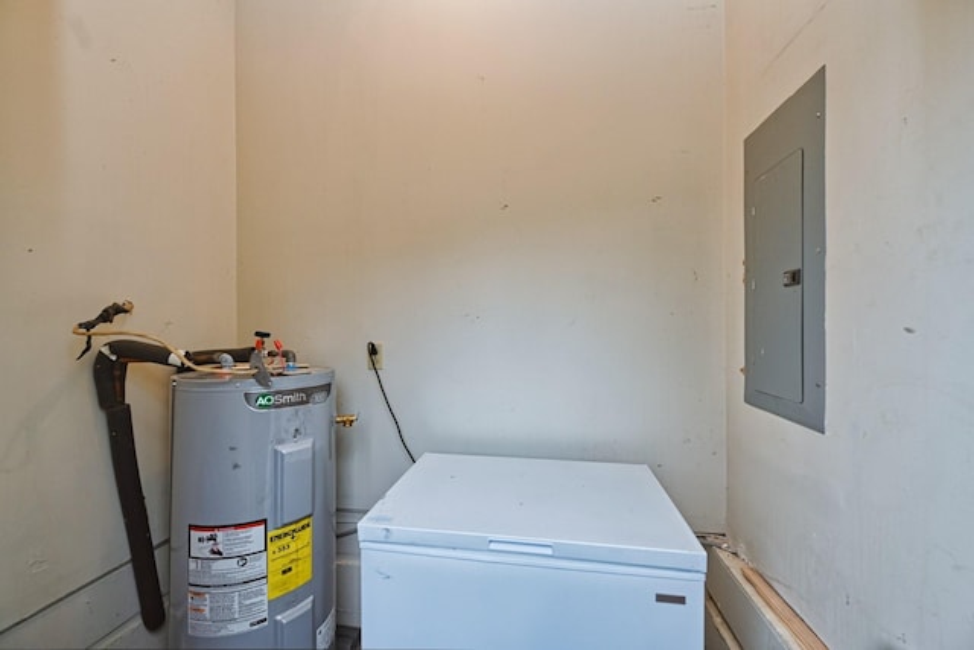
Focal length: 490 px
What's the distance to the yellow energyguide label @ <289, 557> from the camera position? 1.47 meters
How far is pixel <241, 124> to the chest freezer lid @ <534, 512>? 1.82 meters
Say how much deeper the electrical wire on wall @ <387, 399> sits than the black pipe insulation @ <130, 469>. 0.41 meters
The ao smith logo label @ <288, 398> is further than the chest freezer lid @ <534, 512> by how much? 0.25 meters
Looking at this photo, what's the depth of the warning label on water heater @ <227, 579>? 1.40 meters
